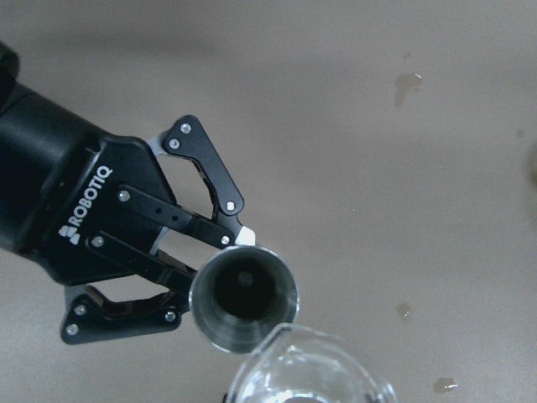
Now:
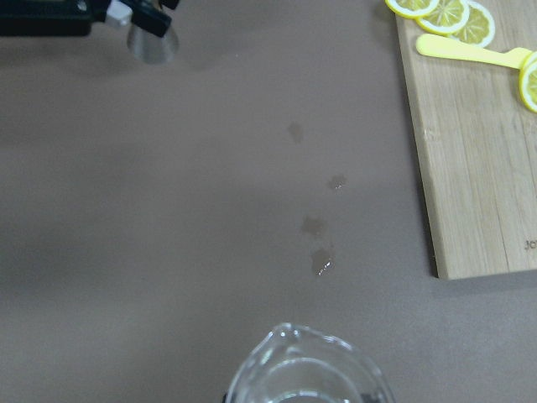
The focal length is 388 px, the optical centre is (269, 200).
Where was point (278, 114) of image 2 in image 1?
[390, 288]
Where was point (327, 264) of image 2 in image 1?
out of view
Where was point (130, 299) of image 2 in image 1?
out of view
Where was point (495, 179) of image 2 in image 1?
out of view
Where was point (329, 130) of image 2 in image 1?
[448, 320]
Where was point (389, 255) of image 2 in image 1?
out of view
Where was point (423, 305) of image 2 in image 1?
out of view
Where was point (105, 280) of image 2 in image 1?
out of view
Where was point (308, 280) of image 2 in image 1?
out of view
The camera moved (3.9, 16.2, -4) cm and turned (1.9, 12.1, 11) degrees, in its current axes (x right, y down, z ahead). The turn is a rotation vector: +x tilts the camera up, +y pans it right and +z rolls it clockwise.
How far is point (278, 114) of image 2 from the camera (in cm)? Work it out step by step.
In image 1: (390, 288)
Lens distortion: small
With the camera's turn undone = (390, 288) rotated by (-1.9, -12.1, -11) degrees = (320, 281)
Disparity in y = 281 − 114 = 167 px
Pixels from centre = 281 − 200 = 81 px
Depth = (focal length × move down − pixels from centre × move ahead) ÷ disparity = (388 × 16.2 − 81 × (-4)) ÷ 167 = (6285.6 − (-324)) ÷ 167 = 6609.6 ÷ 167 = 39.6 cm
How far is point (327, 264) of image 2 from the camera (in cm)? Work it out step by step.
In image 1: out of view, so can't triangulate
Estimated depth ≈ 37.8 cm
